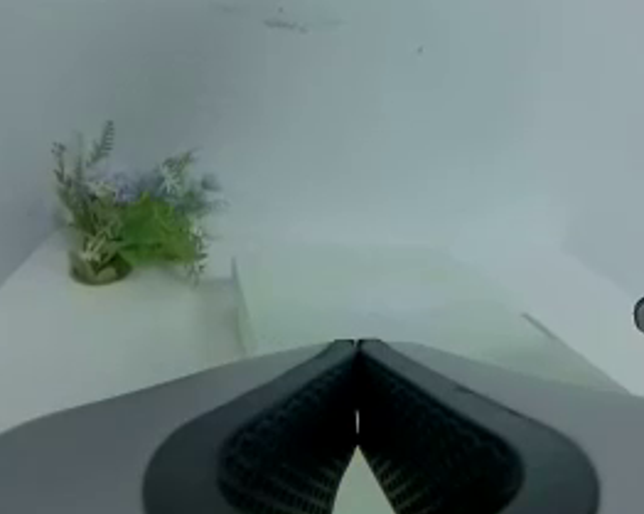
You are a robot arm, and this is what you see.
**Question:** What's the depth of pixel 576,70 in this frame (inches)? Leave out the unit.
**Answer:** 17.4

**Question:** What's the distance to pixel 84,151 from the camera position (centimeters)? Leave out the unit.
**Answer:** 36.6

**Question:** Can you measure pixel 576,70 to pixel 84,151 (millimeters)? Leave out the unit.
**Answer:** 684

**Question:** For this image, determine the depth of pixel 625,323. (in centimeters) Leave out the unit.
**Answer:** 42.7

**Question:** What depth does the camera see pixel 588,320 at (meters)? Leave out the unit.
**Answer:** 0.432

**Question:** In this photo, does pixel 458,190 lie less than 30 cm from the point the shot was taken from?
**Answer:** no

